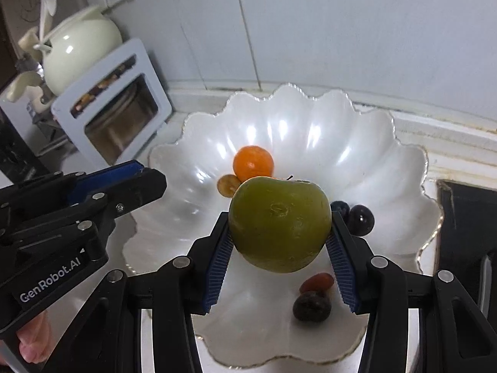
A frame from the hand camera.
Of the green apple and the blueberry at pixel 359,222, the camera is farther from the blueberry.
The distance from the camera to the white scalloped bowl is 27 centimetres.
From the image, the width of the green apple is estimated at 5 centimetres.
